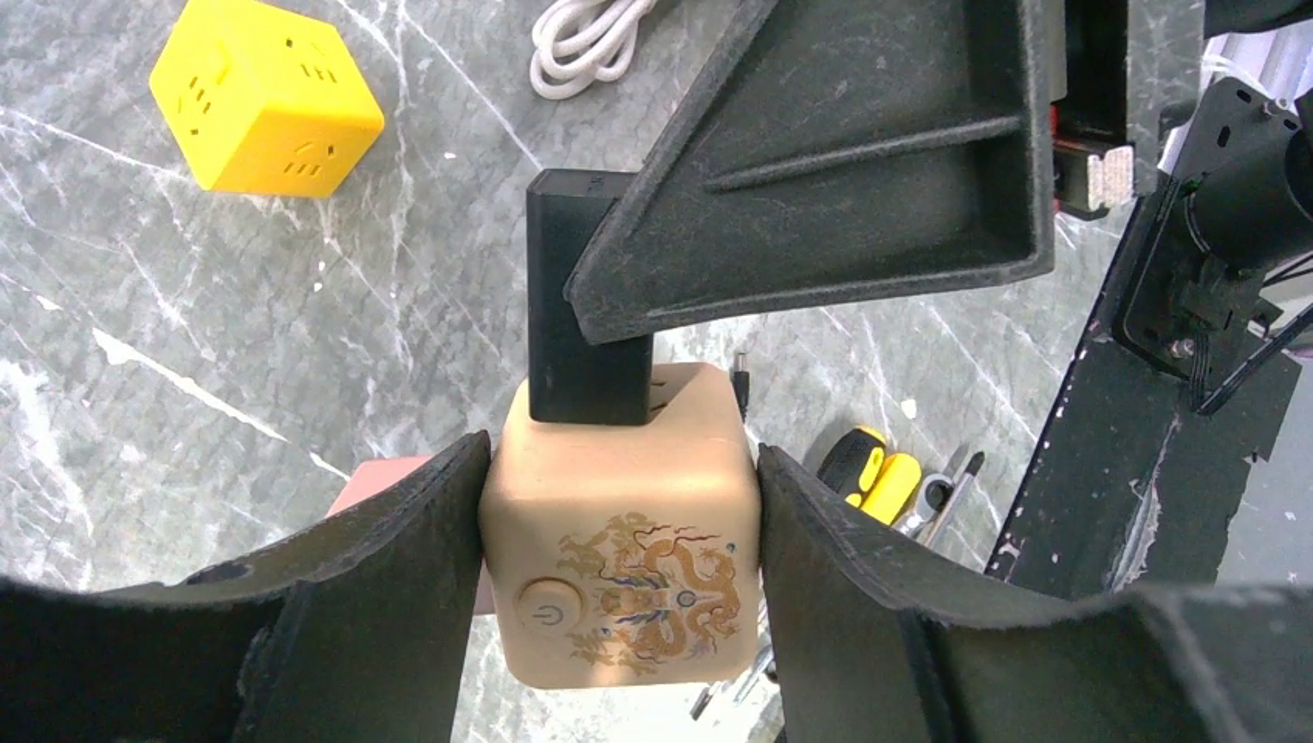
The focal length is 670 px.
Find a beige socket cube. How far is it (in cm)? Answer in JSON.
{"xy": [621, 506], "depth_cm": 12.6}
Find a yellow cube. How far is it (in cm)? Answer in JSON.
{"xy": [262, 93], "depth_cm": 25.5}
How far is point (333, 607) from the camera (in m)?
0.074
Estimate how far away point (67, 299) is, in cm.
30.5
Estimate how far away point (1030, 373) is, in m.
0.367
